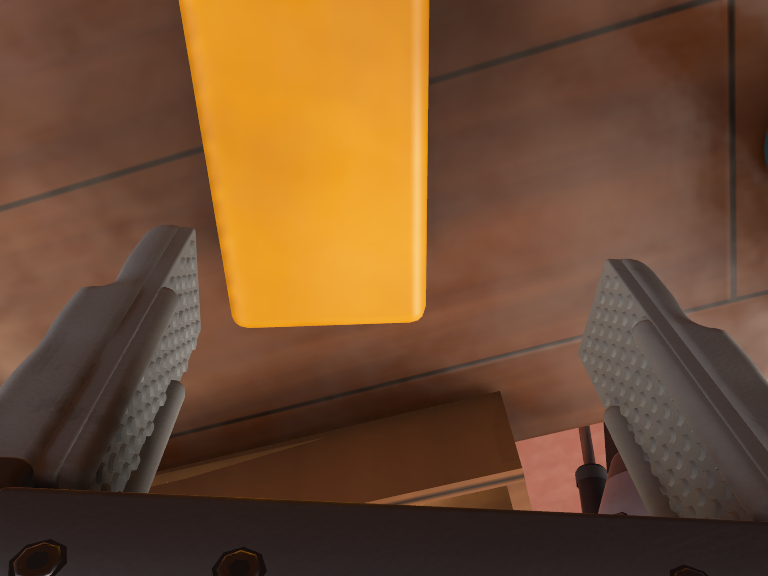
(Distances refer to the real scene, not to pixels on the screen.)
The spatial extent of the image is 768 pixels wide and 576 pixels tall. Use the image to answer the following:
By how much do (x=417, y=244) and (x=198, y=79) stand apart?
0.275 ft

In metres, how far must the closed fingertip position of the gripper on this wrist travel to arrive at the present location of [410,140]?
0.061

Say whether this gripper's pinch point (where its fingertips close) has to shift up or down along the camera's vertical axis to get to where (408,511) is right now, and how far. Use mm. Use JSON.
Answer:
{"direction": "down", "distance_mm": 22}

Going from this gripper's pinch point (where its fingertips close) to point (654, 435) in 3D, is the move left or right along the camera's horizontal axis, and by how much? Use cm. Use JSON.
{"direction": "right", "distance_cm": 4.8}

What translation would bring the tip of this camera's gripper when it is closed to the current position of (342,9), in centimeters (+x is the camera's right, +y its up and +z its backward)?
(-1.5, 7.8, -2.1)

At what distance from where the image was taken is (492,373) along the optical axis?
0.301 m

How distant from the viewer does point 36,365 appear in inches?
3.75

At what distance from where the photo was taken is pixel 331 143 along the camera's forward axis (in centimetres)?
19.3

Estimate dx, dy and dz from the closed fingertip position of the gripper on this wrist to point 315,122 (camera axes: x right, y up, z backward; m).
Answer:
(-0.024, 0.051, -0.036)

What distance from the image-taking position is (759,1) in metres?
0.223

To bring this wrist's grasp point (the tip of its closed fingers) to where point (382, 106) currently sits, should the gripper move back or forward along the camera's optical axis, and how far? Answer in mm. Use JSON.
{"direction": "forward", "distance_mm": 34}

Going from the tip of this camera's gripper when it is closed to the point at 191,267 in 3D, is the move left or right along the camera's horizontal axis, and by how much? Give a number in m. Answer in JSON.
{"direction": "left", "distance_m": 0.046}

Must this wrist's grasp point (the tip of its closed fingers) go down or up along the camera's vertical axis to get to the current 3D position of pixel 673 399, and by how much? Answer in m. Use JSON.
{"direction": "down", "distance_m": 0.018}

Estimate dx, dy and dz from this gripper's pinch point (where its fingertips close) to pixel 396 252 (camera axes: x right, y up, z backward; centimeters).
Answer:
(0.1, 1.3, -5.8)

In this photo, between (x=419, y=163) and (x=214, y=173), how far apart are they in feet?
0.209

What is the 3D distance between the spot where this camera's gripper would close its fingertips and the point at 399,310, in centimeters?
7.0

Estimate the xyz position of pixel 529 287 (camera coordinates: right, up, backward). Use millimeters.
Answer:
(64, 0, -278)

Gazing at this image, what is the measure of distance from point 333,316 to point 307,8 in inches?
3.93

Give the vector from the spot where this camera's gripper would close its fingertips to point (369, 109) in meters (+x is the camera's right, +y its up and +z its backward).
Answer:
(-0.008, 0.054, -0.035)

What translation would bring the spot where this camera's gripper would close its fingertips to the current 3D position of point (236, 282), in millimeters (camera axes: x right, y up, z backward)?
(-54, 3, -63)
